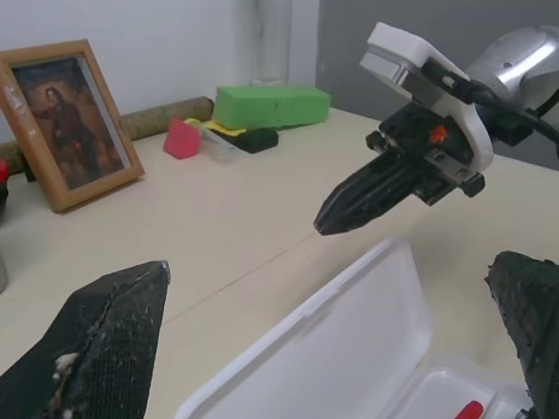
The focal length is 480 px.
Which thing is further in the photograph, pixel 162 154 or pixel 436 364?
pixel 162 154

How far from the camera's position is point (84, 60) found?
56.4cm

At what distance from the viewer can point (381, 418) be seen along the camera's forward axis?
0.29 metres

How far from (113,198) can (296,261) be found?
252 millimetres

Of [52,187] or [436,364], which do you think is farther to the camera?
[52,187]

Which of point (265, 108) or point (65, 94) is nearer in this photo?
point (65, 94)

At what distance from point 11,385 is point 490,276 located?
0.304 ft

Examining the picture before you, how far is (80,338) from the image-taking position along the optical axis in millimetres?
67

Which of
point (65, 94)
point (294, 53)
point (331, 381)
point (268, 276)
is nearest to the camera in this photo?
point (331, 381)

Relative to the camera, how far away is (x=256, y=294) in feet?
1.32

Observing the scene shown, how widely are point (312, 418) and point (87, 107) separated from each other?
454mm

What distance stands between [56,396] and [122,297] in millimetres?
22

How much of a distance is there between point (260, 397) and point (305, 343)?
0.124 feet

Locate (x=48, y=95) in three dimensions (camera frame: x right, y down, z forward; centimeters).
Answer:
(-25.0, -12.3, 52.5)

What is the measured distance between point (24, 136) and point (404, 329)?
16.56 inches

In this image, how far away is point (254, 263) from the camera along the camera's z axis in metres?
0.44

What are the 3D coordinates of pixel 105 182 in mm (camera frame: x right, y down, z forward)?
(-203, -31, 560)

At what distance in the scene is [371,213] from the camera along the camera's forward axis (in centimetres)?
30.6

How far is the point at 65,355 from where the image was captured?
64mm

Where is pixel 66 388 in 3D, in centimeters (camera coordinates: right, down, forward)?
(-2.7, 2.3, 6.0)

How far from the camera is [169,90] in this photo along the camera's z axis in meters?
0.77

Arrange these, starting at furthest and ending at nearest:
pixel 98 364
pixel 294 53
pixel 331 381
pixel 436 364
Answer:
pixel 294 53, pixel 436 364, pixel 331 381, pixel 98 364

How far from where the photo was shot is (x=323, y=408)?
253 millimetres
